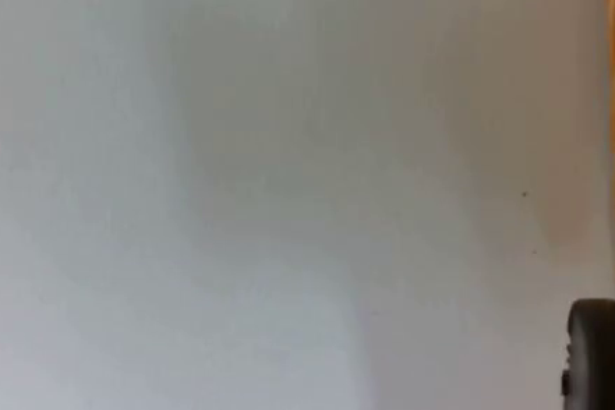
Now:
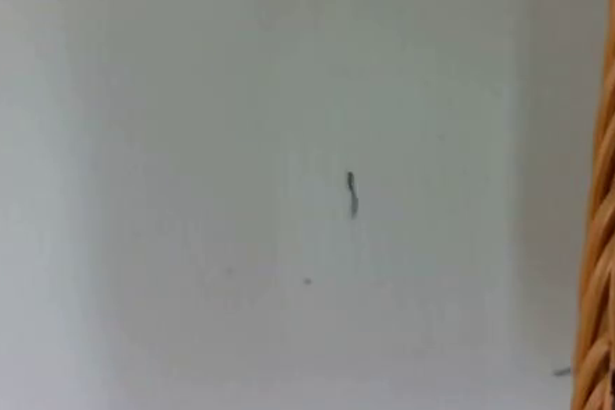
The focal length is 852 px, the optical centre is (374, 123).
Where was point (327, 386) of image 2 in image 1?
out of view
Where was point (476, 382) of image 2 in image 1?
out of view
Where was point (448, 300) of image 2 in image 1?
out of view
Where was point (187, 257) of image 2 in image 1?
out of view
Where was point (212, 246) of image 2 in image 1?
out of view
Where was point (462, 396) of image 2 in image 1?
out of view
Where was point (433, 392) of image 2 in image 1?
out of view
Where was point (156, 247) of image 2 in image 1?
out of view
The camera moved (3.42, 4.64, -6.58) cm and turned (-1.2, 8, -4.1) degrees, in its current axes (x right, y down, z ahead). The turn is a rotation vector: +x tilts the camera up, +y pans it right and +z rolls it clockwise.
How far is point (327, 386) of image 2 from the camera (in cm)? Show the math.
Match in image 1: out of view, so can't triangulate
Depth ≈ 25.1 cm
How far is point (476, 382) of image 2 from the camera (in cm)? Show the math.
Match in image 1: out of view, so can't triangulate
Depth ≈ 26.7 cm
